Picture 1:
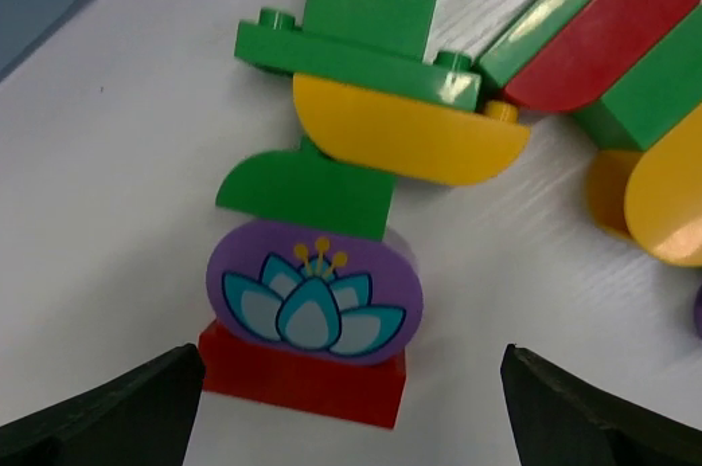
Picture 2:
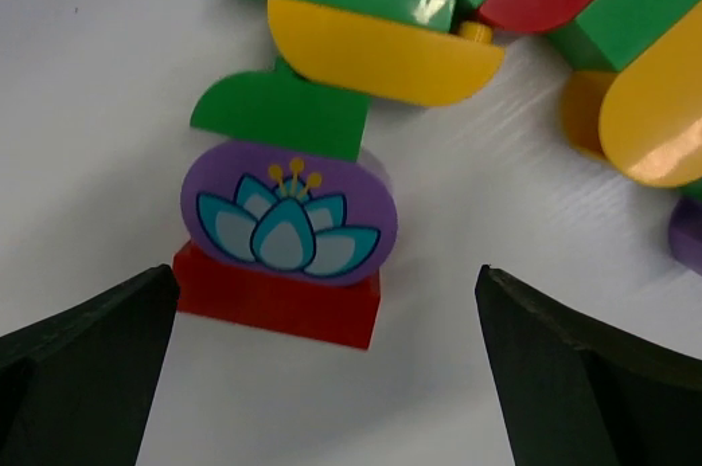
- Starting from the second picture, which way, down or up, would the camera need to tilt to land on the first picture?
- up
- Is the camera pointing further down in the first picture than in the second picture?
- no
